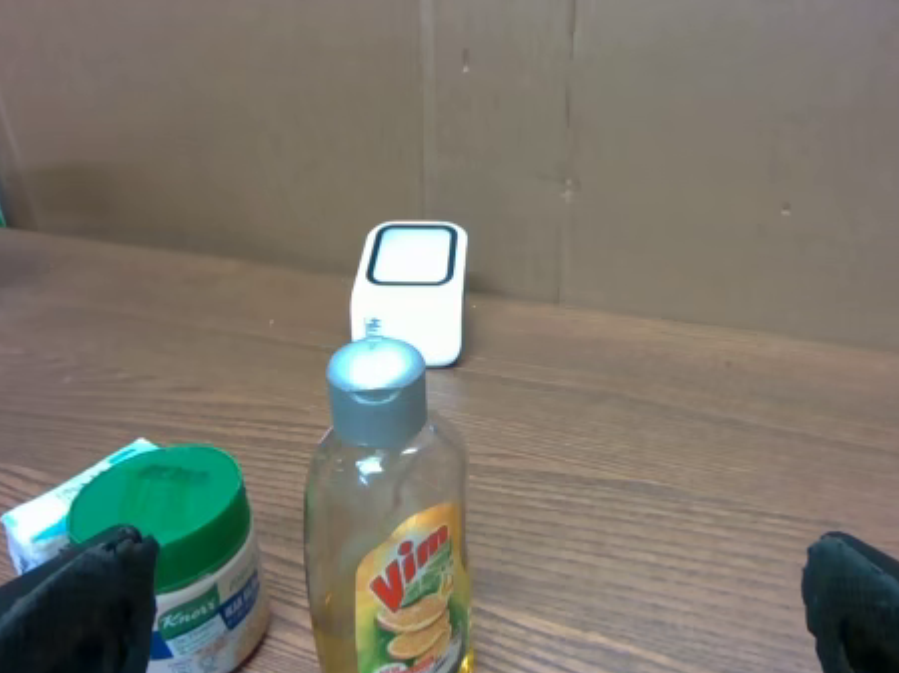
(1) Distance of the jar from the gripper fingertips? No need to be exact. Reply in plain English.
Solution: Looks like 217 mm.
